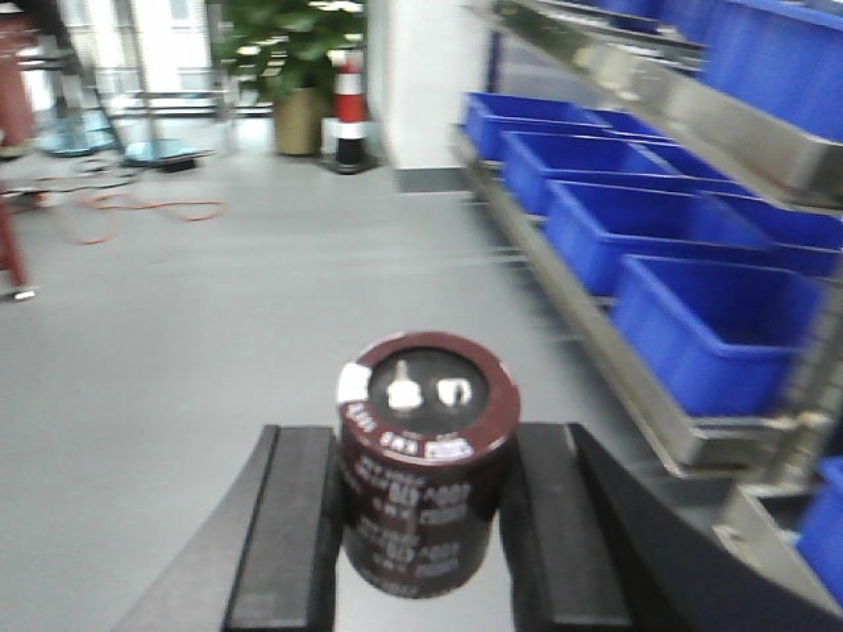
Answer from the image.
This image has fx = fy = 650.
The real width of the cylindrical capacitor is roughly 31 millimeters.
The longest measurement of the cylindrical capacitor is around 58 millimeters.
